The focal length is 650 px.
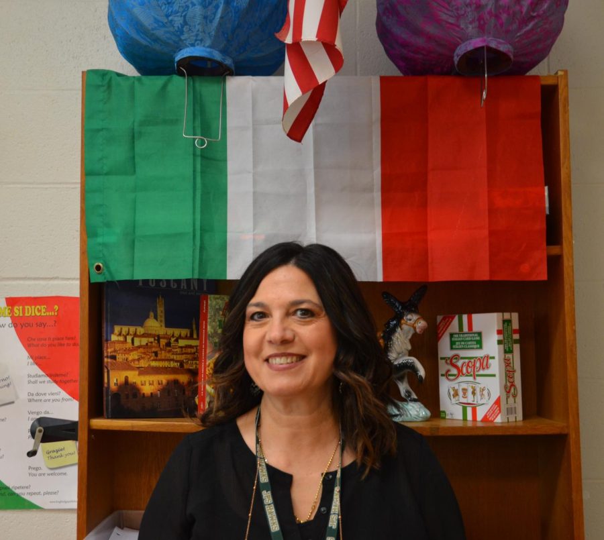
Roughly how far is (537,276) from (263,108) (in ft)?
2.64

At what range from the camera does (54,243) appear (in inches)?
80.2

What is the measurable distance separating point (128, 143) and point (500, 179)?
0.94m

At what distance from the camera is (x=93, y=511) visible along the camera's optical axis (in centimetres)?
172

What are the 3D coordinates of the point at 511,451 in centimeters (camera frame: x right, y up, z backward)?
(62, -53, -191)

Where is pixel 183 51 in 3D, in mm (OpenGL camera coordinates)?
(-288, 533, -1583)

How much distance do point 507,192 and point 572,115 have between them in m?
0.58

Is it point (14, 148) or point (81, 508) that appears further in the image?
point (14, 148)

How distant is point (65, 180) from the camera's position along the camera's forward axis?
2.05 metres

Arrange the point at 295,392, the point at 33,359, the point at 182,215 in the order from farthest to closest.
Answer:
1. the point at 33,359
2. the point at 182,215
3. the point at 295,392

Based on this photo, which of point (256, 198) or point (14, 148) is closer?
point (256, 198)

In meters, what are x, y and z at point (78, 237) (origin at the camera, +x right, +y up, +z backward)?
(-0.71, 0.10, -2.05)

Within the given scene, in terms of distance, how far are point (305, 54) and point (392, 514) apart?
102 centimetres

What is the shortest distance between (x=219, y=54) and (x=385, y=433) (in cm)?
99

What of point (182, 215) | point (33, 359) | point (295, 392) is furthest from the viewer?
point (33, 359)

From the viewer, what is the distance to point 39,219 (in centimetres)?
204

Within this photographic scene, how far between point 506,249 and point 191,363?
0.88 m

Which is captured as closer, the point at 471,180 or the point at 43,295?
the point at 471,180

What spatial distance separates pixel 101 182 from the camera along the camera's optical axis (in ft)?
5.36

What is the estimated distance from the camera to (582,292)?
77.9 inches

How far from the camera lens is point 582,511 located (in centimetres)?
159

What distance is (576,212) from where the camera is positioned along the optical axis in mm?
1994

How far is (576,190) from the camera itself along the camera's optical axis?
200cm
